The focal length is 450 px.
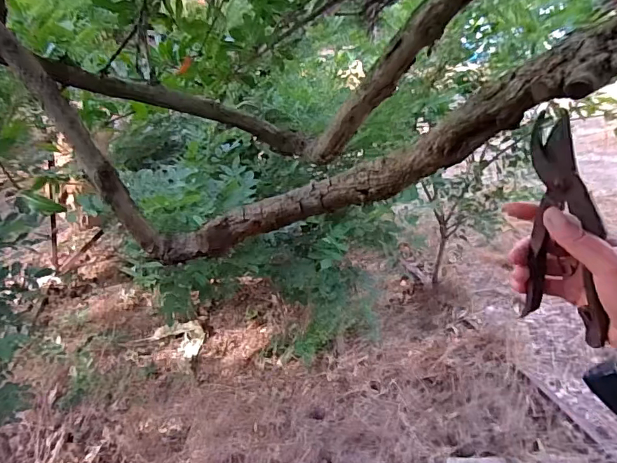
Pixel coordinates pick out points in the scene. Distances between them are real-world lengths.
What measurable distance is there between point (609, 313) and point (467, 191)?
198.9 centimetres

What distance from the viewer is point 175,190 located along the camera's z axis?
5.322ft

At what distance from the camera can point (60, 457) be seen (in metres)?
1.977

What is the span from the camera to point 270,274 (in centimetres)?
206.1

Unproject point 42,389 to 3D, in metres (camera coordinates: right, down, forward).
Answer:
(-1.395, 0.828, 2.274)

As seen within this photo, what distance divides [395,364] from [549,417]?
2.203 ft

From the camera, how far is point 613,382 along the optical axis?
39.3 centimetres

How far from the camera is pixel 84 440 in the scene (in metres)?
2.058

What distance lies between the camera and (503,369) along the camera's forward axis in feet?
6.844

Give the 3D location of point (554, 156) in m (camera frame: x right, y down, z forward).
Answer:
(0.203, -0.062, 0.386)

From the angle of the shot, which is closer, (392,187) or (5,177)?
(392,187)

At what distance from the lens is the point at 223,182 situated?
2.063 meters

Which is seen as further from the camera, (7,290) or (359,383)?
(359,383)

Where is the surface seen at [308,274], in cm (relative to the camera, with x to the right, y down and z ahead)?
(-0.1, 20.6, 216.4)

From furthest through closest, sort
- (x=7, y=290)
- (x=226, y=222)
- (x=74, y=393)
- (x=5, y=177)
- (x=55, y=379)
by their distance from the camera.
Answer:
(x=55, y=379)
(x=74, y=393)
(x=5, y=177)
(x=7, y=290)
(x=226, y=222)

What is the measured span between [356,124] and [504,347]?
7.086 ft

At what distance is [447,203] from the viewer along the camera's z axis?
7.687ft

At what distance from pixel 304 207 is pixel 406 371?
2.147 m

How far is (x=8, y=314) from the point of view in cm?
144.5

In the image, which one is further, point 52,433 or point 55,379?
point 55,379

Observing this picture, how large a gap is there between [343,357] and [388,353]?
0.230m

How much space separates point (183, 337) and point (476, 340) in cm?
164.1

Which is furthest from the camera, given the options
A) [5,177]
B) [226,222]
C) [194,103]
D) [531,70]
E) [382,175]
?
[5,177]
